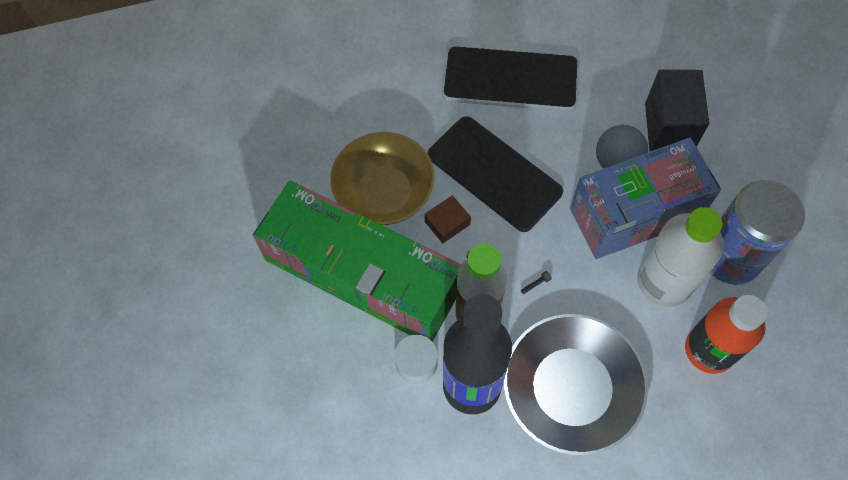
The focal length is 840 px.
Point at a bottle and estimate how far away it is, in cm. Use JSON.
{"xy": [480, 276], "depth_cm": 75.3}
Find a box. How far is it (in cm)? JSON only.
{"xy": [641, 196], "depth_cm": 85.8}
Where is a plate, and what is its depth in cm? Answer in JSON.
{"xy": [576, 384], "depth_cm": 85.4}
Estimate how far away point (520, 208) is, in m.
0.93
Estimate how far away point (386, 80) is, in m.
1.01
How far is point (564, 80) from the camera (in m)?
1.00
